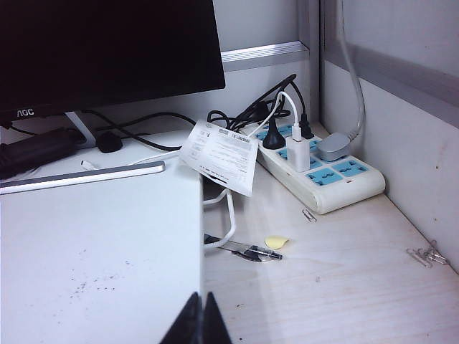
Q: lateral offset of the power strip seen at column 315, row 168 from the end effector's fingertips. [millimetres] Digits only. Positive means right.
+112
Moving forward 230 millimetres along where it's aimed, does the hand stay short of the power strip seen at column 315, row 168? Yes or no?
yes
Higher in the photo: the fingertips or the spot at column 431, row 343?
the fingertips
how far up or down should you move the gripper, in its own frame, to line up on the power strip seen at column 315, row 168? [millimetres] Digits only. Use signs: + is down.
+142
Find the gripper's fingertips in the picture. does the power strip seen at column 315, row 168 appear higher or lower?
higher
